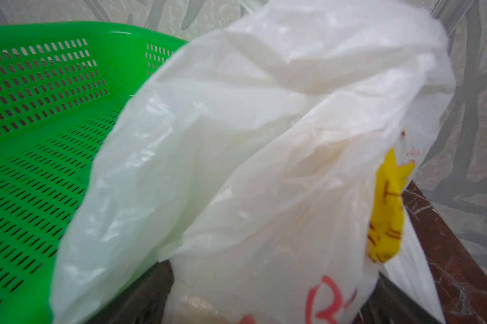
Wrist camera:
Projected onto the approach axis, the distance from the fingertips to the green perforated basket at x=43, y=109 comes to 16.5 cm.
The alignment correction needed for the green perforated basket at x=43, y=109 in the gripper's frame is 26.7 cm left and 3.9 cm up.
